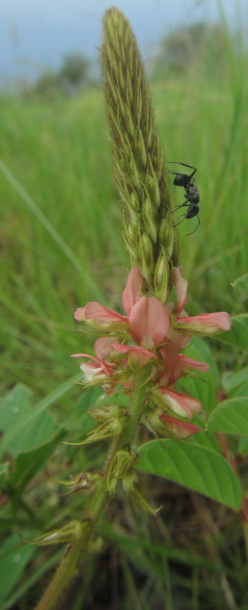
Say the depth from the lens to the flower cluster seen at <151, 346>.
Around 9.6 cm.
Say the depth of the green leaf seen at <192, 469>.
Around 11.4 cm.
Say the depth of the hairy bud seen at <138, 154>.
Around 10.1 cm.
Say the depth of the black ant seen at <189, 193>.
Around 12.5 cm.
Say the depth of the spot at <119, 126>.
Around 10.2 cm.
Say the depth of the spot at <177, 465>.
Around 11.3 cm.
